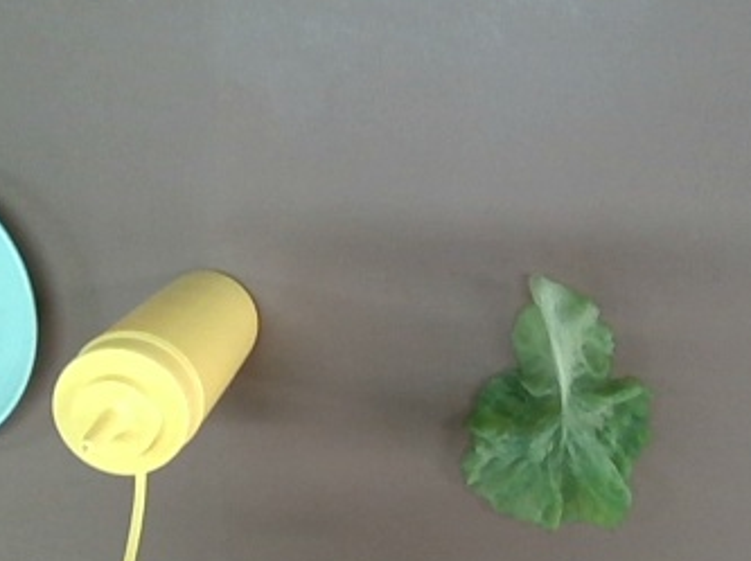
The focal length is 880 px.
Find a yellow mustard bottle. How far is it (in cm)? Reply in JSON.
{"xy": [140, 388], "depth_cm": 38.4}
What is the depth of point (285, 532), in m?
0.596
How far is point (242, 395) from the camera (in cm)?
56.4
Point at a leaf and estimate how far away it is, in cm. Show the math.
Position in the image: (555, 426)
Edge pixels: (523, 519), (608, 330)
Apparent span = √((608 − 523)² + (519 − 330)²) = 207 px
True span ≈ 13.9 cm
Distance from the camera = focal length × true span ÷ apparent span = 880 × 13.9 ÷ 207 = 59.1 cm
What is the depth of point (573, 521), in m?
0.586
